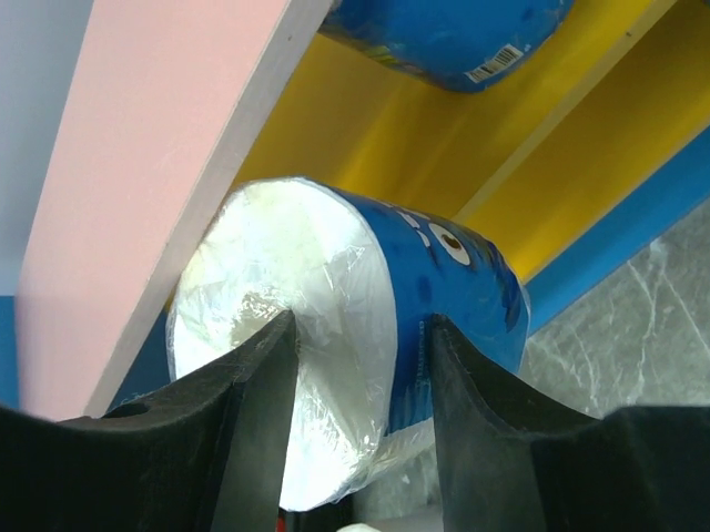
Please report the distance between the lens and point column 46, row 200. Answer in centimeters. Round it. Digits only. 36
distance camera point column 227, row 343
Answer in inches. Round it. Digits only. 7
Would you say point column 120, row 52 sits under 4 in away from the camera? No.
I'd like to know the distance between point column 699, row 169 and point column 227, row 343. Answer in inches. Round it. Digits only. 16
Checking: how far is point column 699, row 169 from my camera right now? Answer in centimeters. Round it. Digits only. 38
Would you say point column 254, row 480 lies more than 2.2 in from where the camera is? Yes.
